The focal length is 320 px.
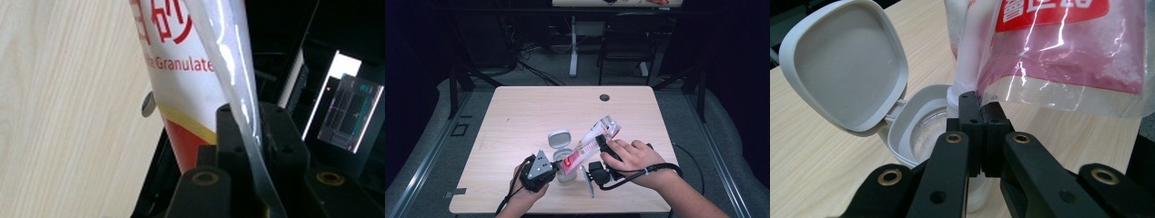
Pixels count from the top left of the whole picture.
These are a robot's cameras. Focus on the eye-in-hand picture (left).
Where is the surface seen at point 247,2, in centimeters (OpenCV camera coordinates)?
(33.9, -64.7, 189.8)

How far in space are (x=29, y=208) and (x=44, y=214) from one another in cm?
3.1

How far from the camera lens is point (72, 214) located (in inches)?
18.20

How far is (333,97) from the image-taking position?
149.3 cm

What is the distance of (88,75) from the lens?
15.07 inches

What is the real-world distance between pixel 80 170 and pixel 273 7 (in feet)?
5.558

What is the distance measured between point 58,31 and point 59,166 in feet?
0.545

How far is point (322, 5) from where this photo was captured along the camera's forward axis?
157.5 centimetres

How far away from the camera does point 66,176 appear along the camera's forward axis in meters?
0.418

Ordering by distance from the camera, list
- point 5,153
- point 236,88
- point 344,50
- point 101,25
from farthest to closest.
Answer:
point 344,50
point 101,25
point 5,153
point 236,88

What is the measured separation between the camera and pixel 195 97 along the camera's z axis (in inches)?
5.30

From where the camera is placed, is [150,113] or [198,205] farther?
[150,113]

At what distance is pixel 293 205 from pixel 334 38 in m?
1.595

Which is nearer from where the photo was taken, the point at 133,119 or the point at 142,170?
the point at 133,119

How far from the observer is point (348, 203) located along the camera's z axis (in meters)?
0.059

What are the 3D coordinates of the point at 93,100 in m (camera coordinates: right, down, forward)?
(-0.122, -0.011, 0.407)

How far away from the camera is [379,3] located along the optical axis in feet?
5.135

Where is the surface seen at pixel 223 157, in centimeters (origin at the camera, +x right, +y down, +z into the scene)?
(0.8, 1.2, 8.1)

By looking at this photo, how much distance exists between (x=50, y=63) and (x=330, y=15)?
1.536 m

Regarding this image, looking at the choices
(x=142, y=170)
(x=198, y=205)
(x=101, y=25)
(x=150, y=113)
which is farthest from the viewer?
(x=142, y=170)

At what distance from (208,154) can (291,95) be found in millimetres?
1439

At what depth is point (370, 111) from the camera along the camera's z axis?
1437mm
